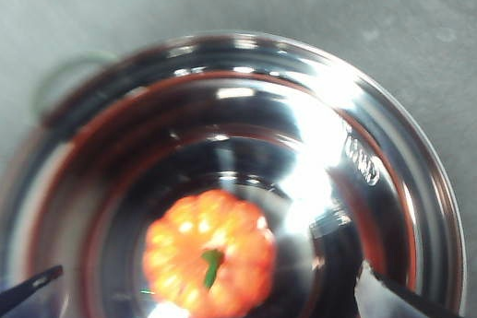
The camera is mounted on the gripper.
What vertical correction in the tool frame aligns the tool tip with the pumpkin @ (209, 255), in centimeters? 3.7 down
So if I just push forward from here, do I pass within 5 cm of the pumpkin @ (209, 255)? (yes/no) Yes
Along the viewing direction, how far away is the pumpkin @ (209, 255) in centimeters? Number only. 22.2
